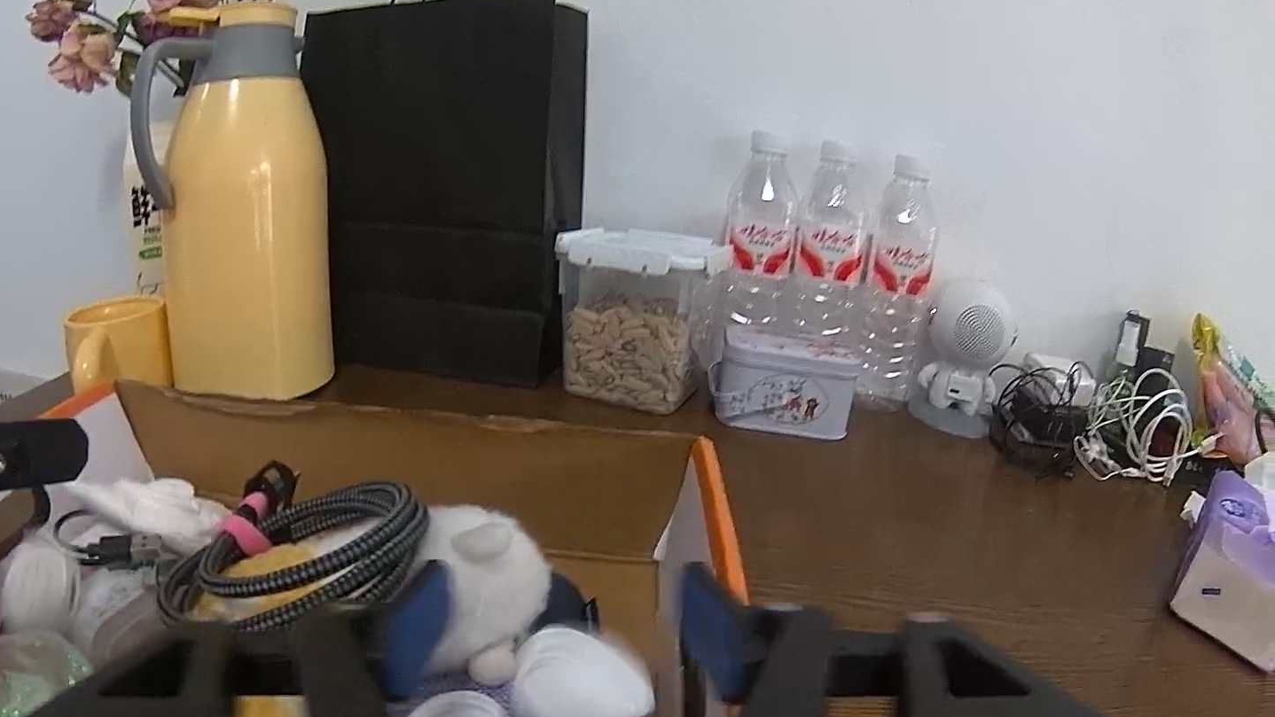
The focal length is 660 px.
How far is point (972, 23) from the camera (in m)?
0.431
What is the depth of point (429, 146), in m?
0.500
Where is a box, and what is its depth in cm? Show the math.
Position in the image: (637, 293)
Opposite edges: (562, 311), (706, 328)
Span in pixels = √((706 − 562)² + (328 − 311)²) = 145 px
Actual span ≈ 11.0 cm
Depth = focal length × actual span / span in pixels = 660 × 11.0 / 145 = 50.1 cm
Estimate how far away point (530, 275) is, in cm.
51.0
